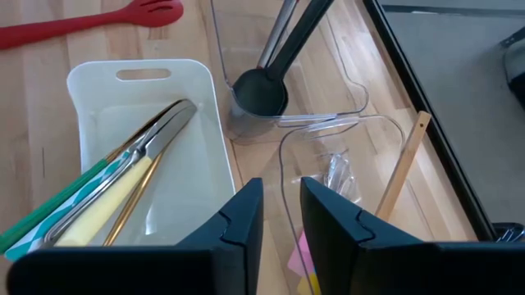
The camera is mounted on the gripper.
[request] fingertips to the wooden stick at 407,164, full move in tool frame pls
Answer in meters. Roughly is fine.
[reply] Right by 0.16 meters / down by 0.08 meters / forward by 0.19 meters
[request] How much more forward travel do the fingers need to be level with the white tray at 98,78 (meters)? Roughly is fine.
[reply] 0.18 meters
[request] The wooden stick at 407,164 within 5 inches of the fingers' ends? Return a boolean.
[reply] False
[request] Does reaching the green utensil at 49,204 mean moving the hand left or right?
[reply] Left
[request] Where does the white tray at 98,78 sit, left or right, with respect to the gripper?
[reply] Left
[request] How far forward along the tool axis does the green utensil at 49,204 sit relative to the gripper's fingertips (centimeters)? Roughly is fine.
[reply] 8 centimeters
